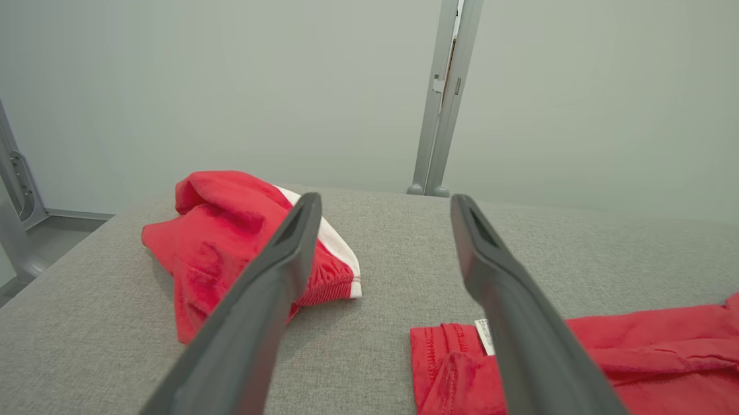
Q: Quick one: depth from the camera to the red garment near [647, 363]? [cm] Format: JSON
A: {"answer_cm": 23}
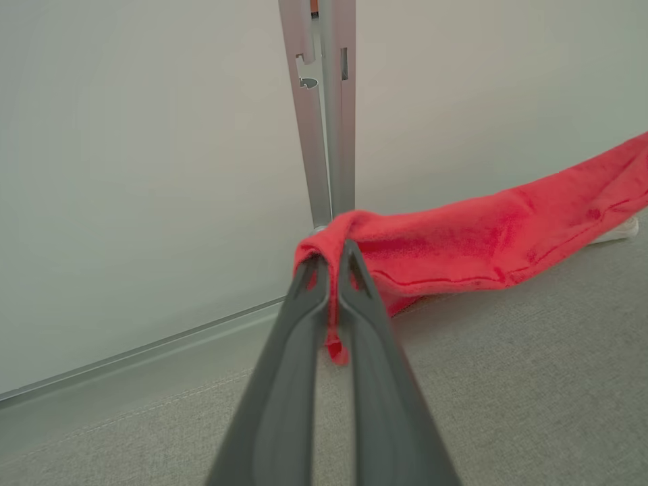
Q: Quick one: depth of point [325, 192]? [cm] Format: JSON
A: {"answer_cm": 47}
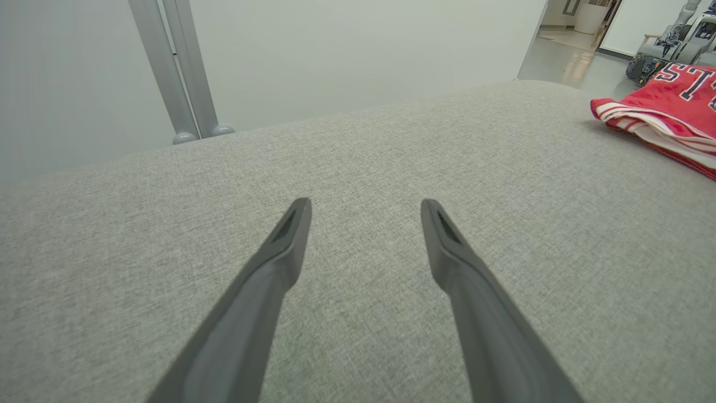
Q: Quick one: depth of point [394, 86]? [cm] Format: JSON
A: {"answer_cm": 68}
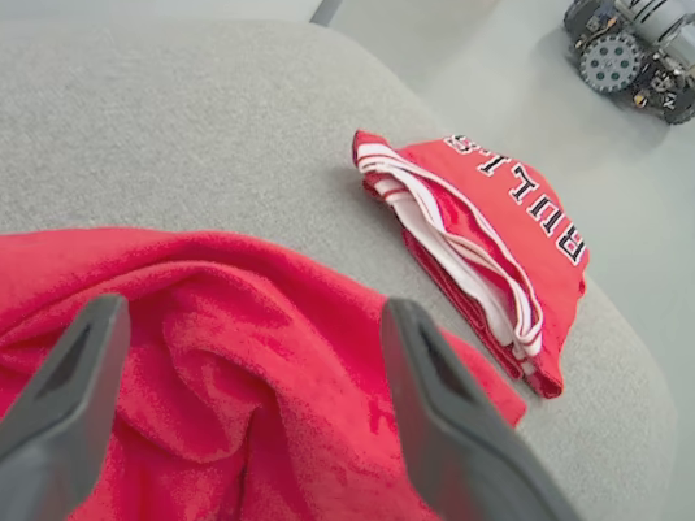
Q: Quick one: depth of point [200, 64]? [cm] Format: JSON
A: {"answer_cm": 45}
